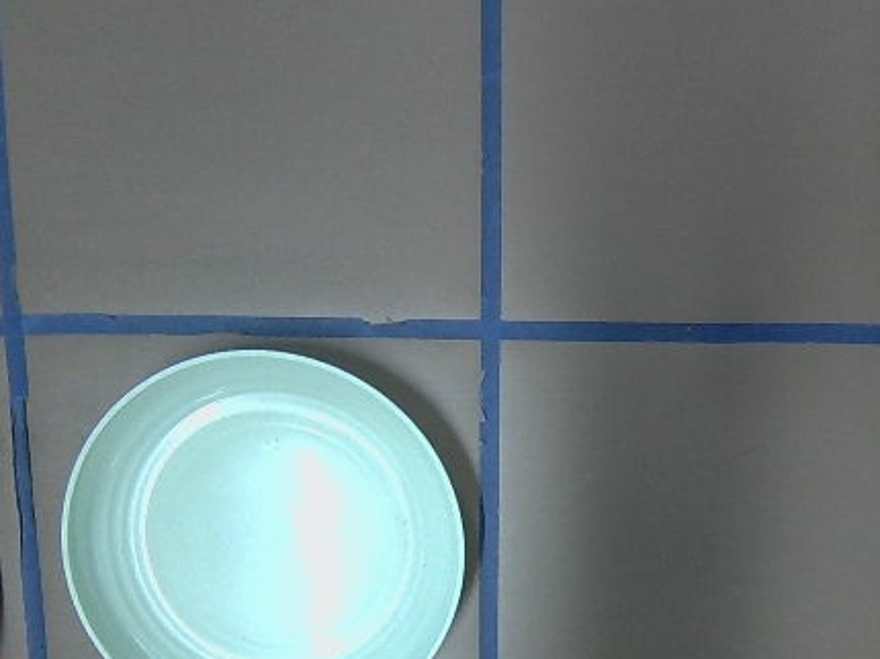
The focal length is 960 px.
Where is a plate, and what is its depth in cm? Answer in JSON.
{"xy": [262, 518], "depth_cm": 48.9}
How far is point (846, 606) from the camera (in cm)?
50.2
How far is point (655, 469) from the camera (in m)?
0.489
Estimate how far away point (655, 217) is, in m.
0.468
